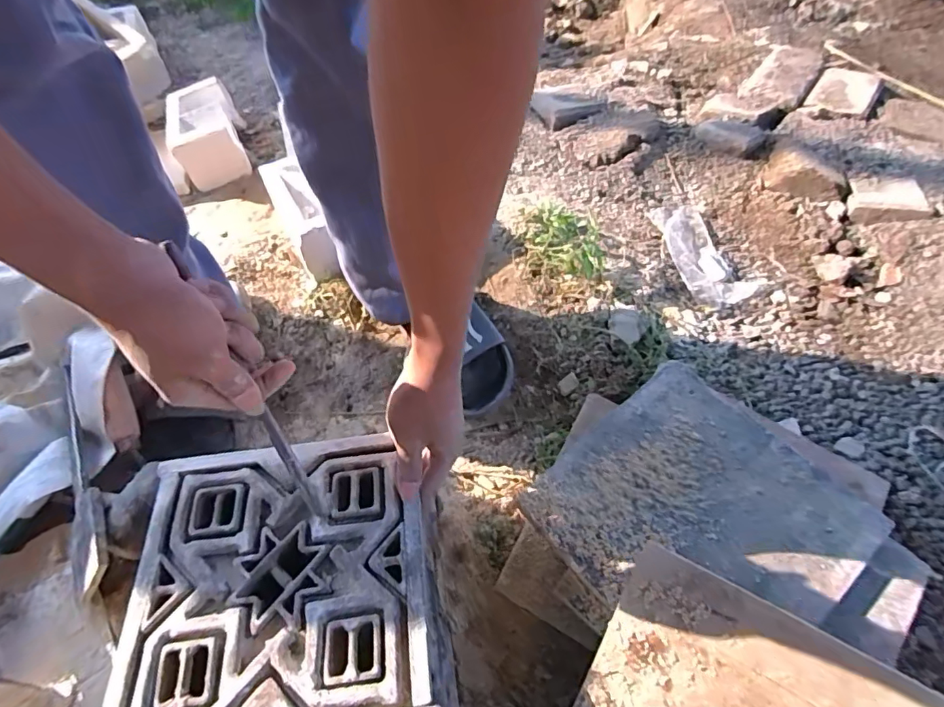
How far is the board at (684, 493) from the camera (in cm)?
48.7
